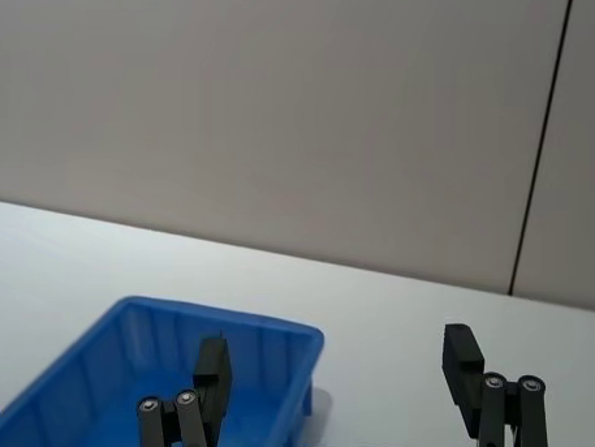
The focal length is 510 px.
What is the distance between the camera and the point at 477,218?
21.04 inches

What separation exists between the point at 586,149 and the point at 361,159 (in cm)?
22.1

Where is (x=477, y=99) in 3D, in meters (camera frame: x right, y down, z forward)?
(0.174, -0.120, 0.485)

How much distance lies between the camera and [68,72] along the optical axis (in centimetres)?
64.7

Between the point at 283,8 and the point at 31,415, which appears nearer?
the point at 31,415

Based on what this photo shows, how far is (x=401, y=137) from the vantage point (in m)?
0.529

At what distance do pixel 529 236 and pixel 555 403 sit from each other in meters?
0.176

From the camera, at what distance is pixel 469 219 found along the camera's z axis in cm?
53.9

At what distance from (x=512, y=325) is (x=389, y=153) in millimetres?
215

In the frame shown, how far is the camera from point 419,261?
58.1cm

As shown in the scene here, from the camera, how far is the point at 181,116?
0.615 metres

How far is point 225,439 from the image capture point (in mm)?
387

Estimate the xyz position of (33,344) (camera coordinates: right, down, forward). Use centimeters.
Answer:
(-24.7, 11.4, 49.1)

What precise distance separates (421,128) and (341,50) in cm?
11.3

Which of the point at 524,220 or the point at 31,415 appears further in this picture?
the point at 524,220

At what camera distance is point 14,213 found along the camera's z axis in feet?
2.419

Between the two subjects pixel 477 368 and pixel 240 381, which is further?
pixel 240 381

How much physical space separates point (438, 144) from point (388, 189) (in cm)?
7.4

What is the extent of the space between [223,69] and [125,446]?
386 mm

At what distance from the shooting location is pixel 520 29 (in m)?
0.447

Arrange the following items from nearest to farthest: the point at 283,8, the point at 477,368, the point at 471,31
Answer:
the point at 477,368 → the point at 471,31 → the point at 283,8

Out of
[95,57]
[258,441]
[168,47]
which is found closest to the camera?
[258,441]

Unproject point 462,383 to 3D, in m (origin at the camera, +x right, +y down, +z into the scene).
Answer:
(0.048, 0.046, 0.146)
